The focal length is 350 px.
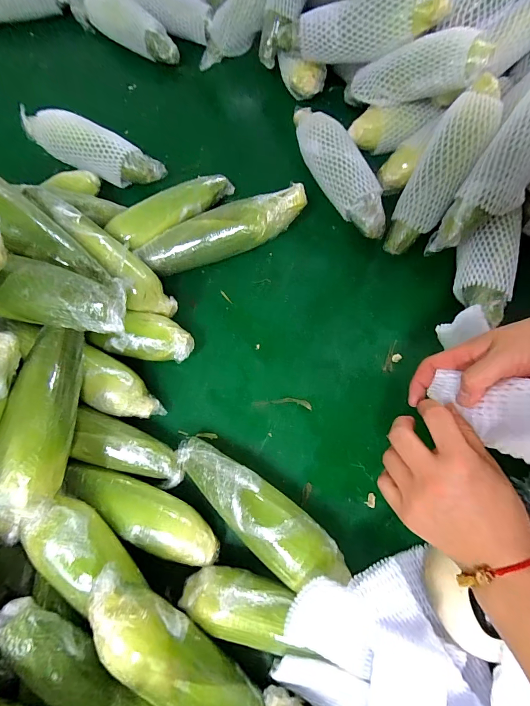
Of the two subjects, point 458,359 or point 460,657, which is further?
point 460,657

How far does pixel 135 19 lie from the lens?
666 mm

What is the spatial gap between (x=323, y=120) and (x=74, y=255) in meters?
0.425

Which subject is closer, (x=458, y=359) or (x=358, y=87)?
(x=458, y=359)

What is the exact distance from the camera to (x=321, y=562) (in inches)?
13.97

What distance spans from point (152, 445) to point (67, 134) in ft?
1.720

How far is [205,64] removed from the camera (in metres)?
0.713

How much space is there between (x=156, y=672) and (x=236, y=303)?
1.376 feet

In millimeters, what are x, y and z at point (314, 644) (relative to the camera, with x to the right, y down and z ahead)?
(47, 278, 332)

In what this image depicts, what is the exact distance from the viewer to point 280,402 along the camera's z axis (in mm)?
467

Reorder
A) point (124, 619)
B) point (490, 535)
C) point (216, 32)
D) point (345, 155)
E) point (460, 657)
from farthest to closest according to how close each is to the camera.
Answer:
1. point (216, 32)
2. point (345, 155)
3. point (460, 657)
4. point (124, 619)
5. point (490, 535)

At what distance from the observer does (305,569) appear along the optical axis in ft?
1.156

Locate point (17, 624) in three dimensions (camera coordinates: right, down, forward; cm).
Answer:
(-21.8, 23.9, 30.6)

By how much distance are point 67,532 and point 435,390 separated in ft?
1.229

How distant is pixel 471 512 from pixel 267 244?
1.432 feet

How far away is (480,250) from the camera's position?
1.539 ft

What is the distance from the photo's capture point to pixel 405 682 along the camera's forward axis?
0.330 m

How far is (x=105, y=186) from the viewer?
61.0 centimetres

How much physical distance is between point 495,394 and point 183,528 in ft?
1.101

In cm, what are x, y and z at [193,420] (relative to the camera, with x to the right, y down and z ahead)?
(-9.5, 9.0, 46.2)

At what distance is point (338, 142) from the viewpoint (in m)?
0.524

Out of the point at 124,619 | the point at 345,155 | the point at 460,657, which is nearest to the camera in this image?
the point at 124,619

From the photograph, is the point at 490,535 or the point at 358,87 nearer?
the point at 490,535
